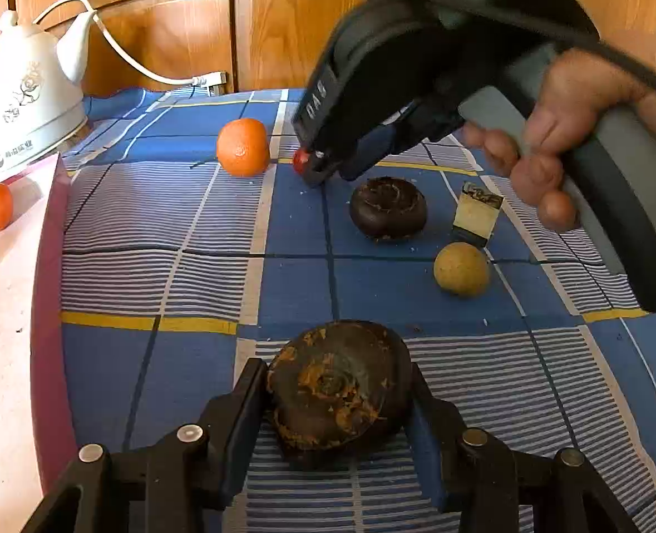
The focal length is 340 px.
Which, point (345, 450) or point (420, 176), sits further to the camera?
point (420, 176)

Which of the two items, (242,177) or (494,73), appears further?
(242,177)

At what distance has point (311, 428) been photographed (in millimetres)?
89

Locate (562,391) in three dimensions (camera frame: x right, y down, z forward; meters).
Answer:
(0.103, 0.054, 0.117)

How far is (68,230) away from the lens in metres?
0.173

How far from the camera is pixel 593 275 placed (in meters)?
0.177

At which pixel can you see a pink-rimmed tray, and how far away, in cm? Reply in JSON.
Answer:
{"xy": [48, 282], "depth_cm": 11.9}

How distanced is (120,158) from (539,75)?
0.294m

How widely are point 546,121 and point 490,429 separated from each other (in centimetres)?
10.7

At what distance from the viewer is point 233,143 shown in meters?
0.206

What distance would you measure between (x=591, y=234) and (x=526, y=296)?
8.1cm

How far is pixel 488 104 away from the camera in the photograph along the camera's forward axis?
0.335ft

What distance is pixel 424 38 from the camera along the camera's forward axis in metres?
0.078

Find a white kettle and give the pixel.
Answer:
[20,107]

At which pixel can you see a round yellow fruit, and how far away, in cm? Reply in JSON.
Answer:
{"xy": [462, 268], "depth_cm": 14.9}

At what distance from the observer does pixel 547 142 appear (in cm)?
8.3

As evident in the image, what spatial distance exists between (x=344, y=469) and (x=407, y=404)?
30 mm

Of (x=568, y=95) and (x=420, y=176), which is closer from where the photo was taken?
(x=568, y=95)

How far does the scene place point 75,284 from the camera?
0.142 metres

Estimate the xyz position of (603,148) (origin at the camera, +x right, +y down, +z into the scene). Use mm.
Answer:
(81, -36, 72)

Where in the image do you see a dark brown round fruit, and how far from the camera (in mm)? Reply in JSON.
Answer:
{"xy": [340, 404], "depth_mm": 92}
